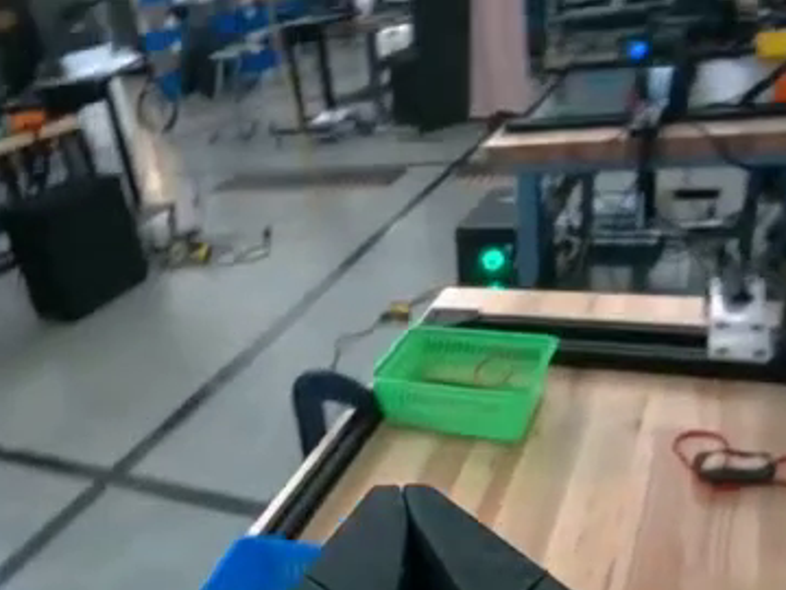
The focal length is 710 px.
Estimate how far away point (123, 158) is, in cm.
428.8
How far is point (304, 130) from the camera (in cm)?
593.0
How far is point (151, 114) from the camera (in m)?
4.800
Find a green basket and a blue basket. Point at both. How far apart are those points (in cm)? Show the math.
Green basket: at (472, 370), depth: about 70.9 cm
Blue basket: at (263, 567), depth: about 47.9 cm
Gap in the image plane: about 23.2 cm
Depth gap = 70.9 - 47.9 = 23.0 cm
Total distance = sqrt(gap in the image plane^2 + depth gap^2) = sqrt(23.2^2 + 23.0^2) = 32.7 cm
